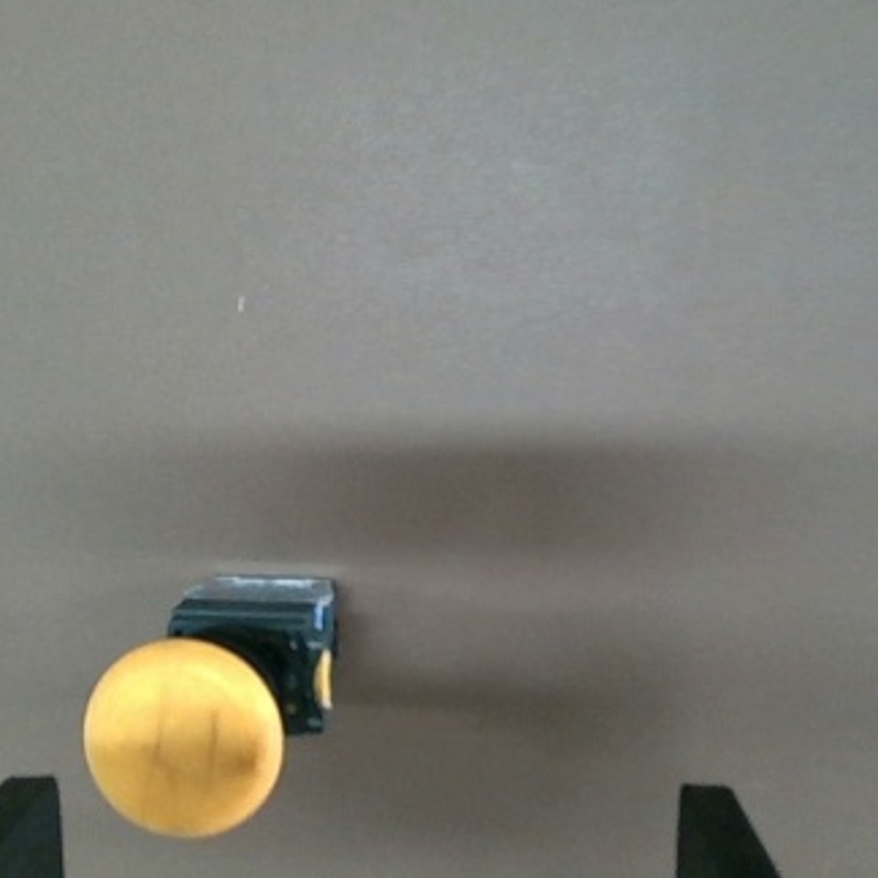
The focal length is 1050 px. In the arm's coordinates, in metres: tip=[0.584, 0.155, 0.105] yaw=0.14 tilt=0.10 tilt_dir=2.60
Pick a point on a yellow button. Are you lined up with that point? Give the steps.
Yellow button: pixel (185, 735)
Where the gripper would land: (435, 635)
Gap right in the picture: about -0.040 m
Gap up in the picture: about 0.001 m
Picture right, in the arm's axes = (cos(yaw), sin(yaw)) = (cos(0.14), sin(0.14)) = (0.990, 0.140)
Picture up, in the arm's axes = (-sin(yaw), cos(yaw)) = (-0.140, 0.990)
Move = gap right * picture right + gap up * picture up = -0.040 * (0.990, 0.140) + 0.001 * (-0.140, 0.990) = (-0.040, -0.005) m
New position = tip + move = (0.584, 0.155) + (-0.040, -0.005) = (0.544, 0.150) m
Length of the move = sqrt((-0.040)^2 + (-0.005)^2) = 0.040 m
Lined up (within 0.02 m)? 0.040 >= 0.02, so no
